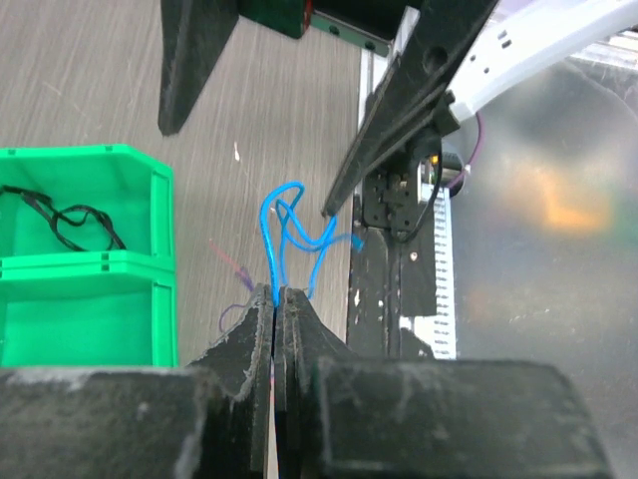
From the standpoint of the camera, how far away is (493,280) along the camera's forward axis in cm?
54.8

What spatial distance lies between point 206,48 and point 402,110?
101mm

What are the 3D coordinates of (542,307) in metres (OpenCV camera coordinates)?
(0.275, 0.084, 0.550)

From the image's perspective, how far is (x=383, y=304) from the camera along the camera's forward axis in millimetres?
505

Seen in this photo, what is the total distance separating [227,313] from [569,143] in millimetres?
555

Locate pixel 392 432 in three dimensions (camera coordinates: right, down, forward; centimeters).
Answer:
(0.5, 1.4, 3.1)

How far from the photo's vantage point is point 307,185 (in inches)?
21.23

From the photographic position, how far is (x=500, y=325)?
1.732 ft

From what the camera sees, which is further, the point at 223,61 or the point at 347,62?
the point at 347,62

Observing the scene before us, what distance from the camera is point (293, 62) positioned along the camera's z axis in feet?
1.976

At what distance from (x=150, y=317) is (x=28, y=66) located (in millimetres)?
359

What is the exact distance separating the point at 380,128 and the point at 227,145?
38.9cm

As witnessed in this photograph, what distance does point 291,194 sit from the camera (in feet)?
1.735

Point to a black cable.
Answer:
(46,215)

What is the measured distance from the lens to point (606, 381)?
534 mm

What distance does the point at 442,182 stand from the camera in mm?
580

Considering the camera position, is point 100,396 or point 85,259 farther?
point 85,259

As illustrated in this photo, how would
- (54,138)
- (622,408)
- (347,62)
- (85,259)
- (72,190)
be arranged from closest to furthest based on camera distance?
(85,259) < (72,190) < (54,138) < (622,408) < (347,62)
